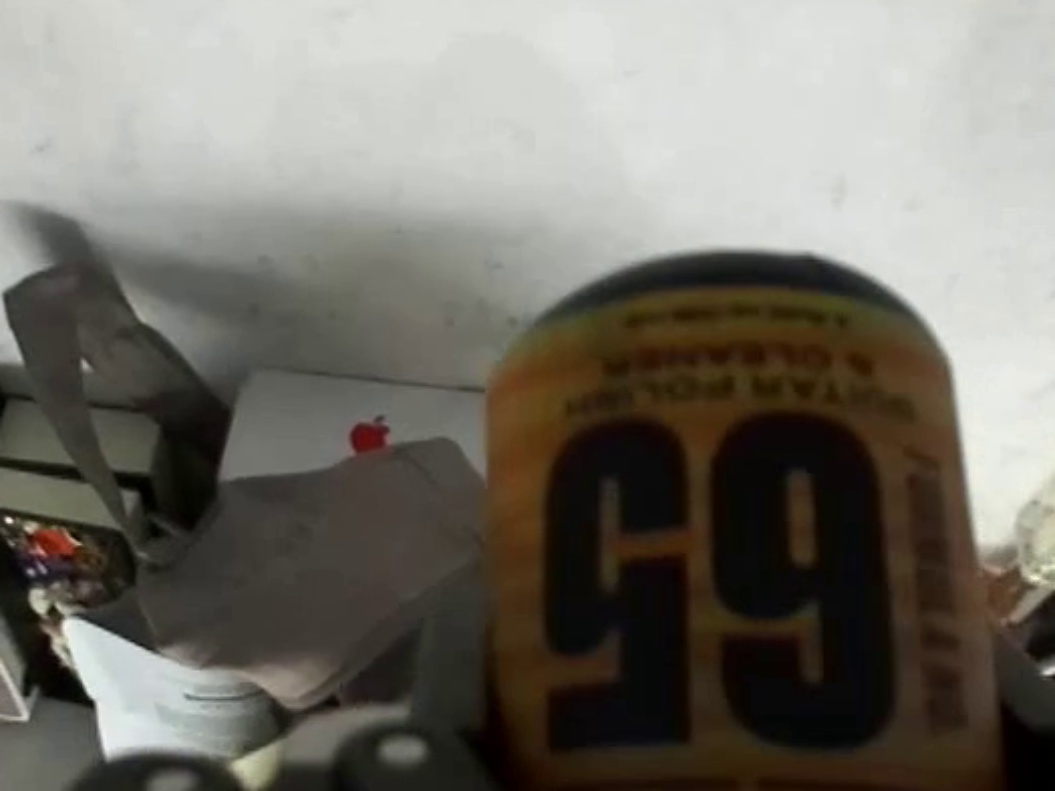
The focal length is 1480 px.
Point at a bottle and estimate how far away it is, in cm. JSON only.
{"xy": [745, 566], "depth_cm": 13.0}
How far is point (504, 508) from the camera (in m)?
0.15
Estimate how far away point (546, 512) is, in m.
0.14
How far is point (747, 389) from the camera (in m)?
0.14
